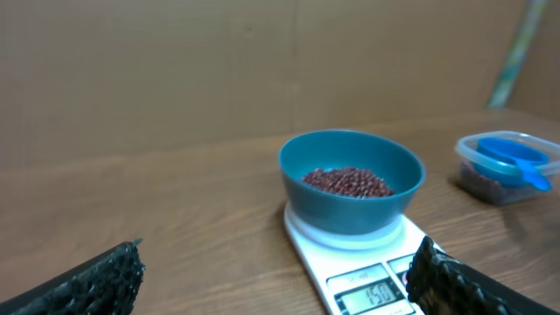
I'm trying to figure out if the lit display at (376, 296) or point (395, 75) is closer to the camera. Which? Use a full sentence.

Comparing how far the lit display at (376, 296) and point (395, 75) are from the camera, the nearer is the lit display at (376, 296).

what is the distance from camera to point (360, 92) minus the distance to point (107, 141)
(in cm) Use a full sentence.

The depth of point (360, 92) exceeds that of point (107, 141) by 15.6 cm.

What's the depth to point (441, 86), in cm? Use a full sentence.

The range from the camera to point (441, 86) is 78.3 cm.

Camera-to-point (335, 203) range, in cm? Use a full sentence.

The camera sees point (335, 203) at a depth of 27.3 cm.

Find the depth of point (535, 108). (in cm) Use a full sentence.

The depth of point (535, 108) is 82.7 cm.

